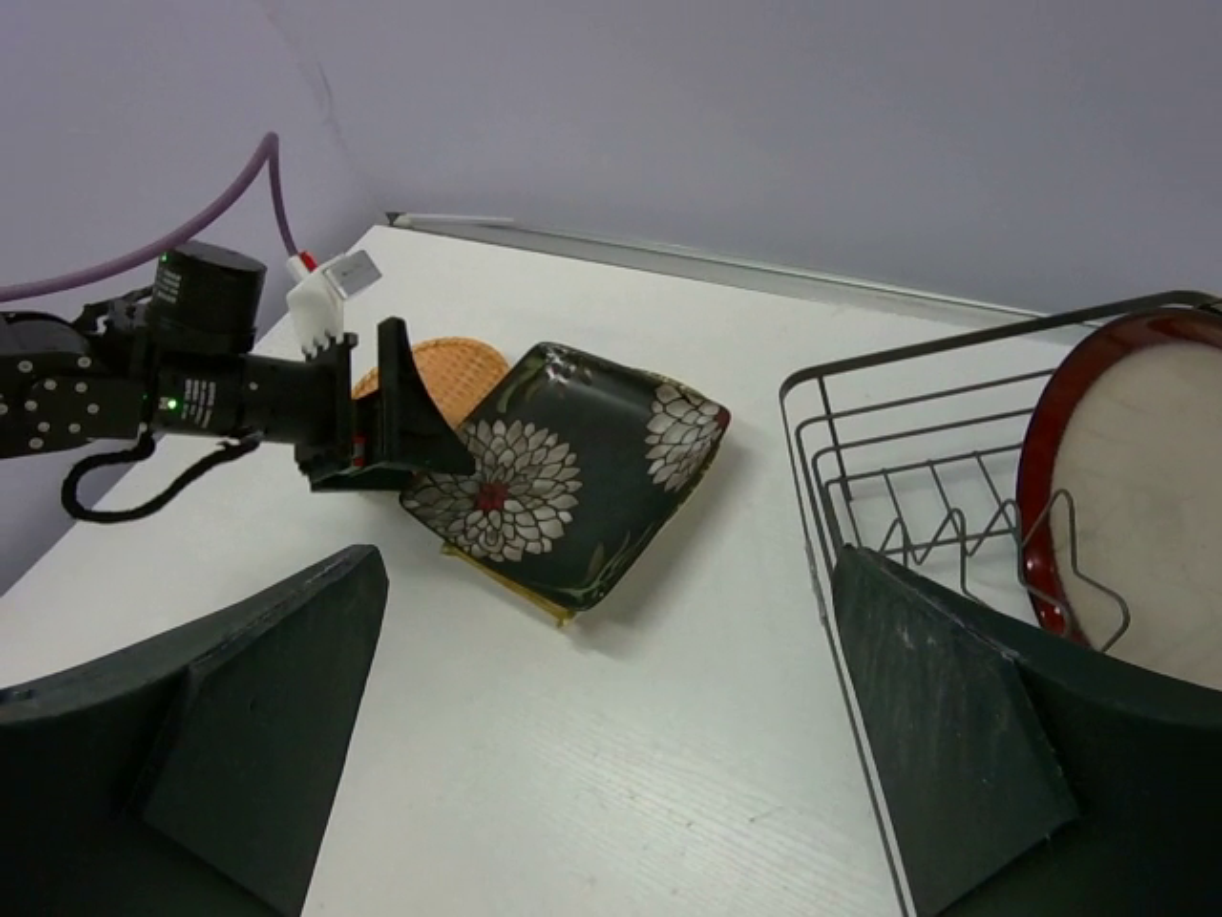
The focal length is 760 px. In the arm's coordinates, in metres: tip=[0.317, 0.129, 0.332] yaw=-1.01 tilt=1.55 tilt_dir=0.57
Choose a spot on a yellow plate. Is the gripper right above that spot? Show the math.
Yellow plate: pixel (508, 577)
Going straight down, the gripper lands at: (770, 882)
Gap right in the picture ≈ -0.148 m
Gap up in the picture ≈ 0.182 m
Picture right, in the arm's axes = (cos(yaw), sin(yaw)) = (cos(-1.01), sin(-1.01)) = (0.532, -0.847)
Picture up, in the arm's axes = (-sin(yaw), cos(yaw)) = (0.847, 0.532)
Move = gap right · picture right + gap up · picture up = -0.148 · (0.532, -0.847) + 0.182 · (0.847, 0.532) = (0.075, 0.222) m
Goal = tip + move = (0.317, 0.129) + (0.075, 0.222) = (0.392, 0.351) m
Length of the move = √(0.075² + 0.222²) = 0.234 m
Lined up (within 0.02 m)? 0.234 ≥ 0.02, so no
